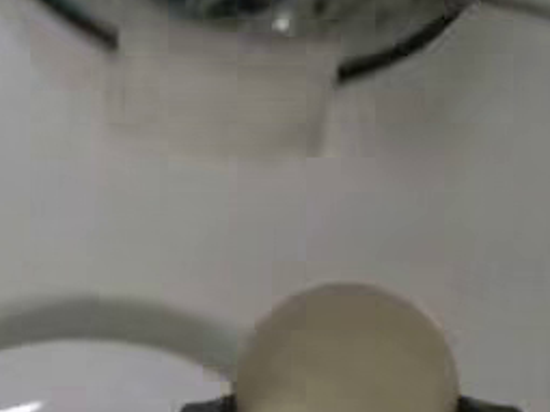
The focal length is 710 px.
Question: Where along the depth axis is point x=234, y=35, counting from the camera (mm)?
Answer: Maybe 267 mm.

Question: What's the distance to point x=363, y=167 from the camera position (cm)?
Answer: I'd estimate 49.3 cm.

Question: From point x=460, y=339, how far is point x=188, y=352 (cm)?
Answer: Straight line: 19.3 cm.

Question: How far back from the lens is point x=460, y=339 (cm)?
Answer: Roughly 49.4 cm from the viewpoint.

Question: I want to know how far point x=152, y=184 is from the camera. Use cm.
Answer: About 46.1 cm from the camera.

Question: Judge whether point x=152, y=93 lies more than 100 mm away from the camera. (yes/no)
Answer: Yes

